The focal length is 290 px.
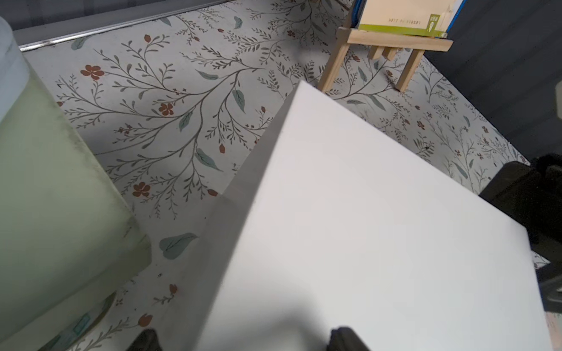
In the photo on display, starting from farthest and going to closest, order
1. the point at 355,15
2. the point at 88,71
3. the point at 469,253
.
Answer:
the point at 355,15
the point at 88,71
the point at 469,253

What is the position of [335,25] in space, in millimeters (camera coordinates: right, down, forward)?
(90, -246, 526)

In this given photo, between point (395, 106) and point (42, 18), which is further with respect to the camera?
point (395, 106)

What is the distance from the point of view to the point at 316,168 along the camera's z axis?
0.132m

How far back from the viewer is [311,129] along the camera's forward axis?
0.142 metres

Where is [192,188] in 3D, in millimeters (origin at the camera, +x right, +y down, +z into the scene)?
(-83, 11, 255)

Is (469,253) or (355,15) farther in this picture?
(355,15)

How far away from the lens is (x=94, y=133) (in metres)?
0.232

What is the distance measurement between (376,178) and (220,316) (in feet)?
0.325

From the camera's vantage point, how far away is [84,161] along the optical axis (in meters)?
0.131

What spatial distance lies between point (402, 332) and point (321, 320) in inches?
1.42

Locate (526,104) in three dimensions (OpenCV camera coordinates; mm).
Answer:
(480, -132, 644)

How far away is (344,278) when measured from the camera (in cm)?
11.1

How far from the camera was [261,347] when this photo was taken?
0.085m

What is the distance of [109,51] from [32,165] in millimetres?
204

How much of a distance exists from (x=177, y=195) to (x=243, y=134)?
10.5 cm

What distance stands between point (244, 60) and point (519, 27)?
54.5 centimetres

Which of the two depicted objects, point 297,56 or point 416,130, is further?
point 416,130

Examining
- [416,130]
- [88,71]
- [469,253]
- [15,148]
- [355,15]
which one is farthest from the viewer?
[416,130]

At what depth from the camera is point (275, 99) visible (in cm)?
36.6

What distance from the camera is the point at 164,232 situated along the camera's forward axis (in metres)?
0.225

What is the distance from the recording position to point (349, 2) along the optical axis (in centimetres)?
59.1

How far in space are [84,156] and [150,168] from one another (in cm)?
11.2
